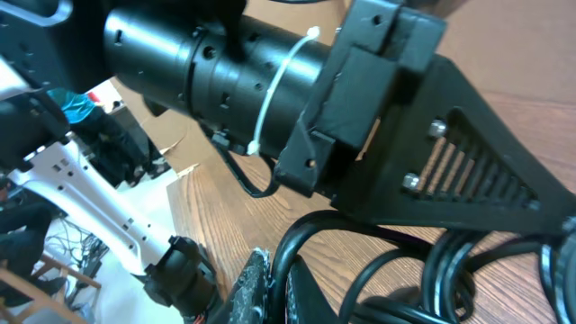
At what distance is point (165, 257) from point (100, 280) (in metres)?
2.198

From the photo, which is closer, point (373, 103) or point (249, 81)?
point (373, 103)

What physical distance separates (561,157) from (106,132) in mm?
3375

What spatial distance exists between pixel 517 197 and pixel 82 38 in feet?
0.633

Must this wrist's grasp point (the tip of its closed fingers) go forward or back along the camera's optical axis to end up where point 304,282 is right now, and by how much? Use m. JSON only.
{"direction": "back", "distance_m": 0.022}

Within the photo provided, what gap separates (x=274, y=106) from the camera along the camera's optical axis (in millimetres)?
113

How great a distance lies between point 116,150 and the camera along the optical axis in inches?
121.24

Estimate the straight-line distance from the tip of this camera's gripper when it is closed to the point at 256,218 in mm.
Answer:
578

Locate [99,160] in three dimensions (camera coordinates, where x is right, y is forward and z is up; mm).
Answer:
(-1976, 3079, -2)

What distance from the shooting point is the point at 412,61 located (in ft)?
0.282

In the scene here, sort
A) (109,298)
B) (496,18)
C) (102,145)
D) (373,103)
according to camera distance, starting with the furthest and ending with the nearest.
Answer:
(102,145) > (109,298) > (496,18) > (373,103)

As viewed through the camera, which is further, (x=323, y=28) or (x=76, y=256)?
(x=76, y=256)

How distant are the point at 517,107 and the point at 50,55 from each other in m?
0.766

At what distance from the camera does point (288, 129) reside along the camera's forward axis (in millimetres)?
114

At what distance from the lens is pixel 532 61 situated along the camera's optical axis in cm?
57.8

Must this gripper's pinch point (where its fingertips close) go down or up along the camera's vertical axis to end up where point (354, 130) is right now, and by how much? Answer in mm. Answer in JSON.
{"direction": "up", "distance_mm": 43}

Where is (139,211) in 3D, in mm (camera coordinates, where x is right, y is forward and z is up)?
(-203, 402, -71)

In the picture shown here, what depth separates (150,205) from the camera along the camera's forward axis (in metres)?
2.756

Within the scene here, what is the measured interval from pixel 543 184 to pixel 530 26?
24.92 inches

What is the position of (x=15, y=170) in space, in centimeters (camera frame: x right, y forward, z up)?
(-28.1, 30.1, -1.0)

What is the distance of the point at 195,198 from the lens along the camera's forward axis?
83.4 centimetres

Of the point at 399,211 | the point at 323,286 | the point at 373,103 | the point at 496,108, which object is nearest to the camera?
the point at 373,103

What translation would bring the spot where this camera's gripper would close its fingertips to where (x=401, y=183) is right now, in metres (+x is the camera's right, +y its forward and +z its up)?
(0.042, 0.011, 0.027)

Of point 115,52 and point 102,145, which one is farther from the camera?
point 102,145

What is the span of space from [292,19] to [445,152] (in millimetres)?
975

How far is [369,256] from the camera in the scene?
47.1cm

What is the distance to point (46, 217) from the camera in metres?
1.803
